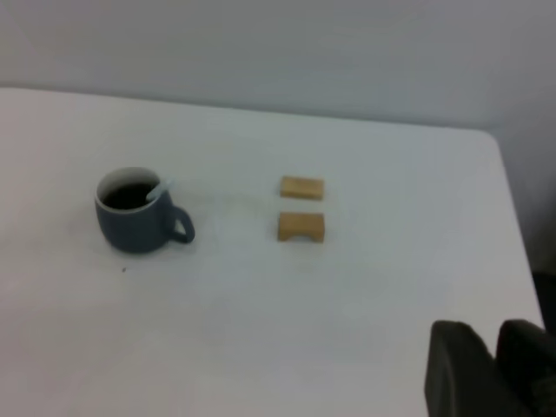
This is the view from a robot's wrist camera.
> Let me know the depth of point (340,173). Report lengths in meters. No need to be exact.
0.79 m.
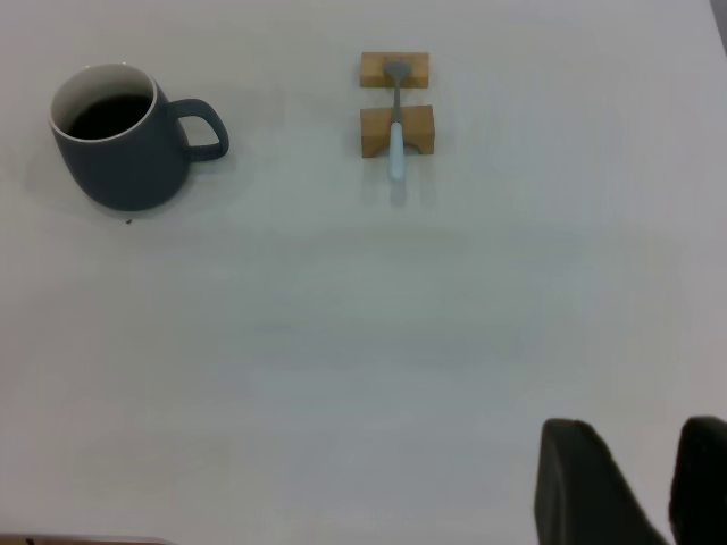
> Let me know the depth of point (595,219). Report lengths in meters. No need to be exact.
0.55 m.
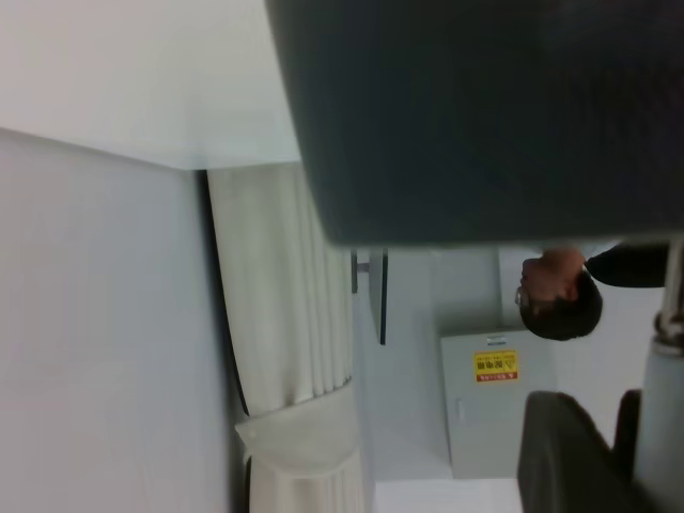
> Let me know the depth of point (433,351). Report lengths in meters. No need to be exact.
3.65 m.
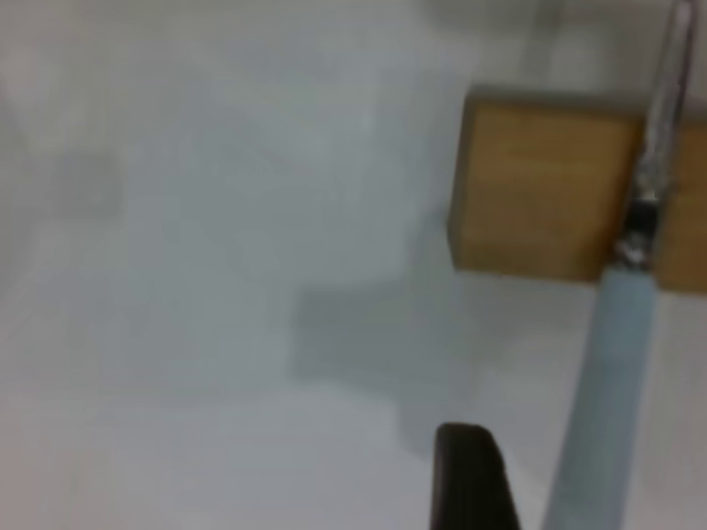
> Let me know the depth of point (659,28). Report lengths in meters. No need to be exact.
0.18 m.
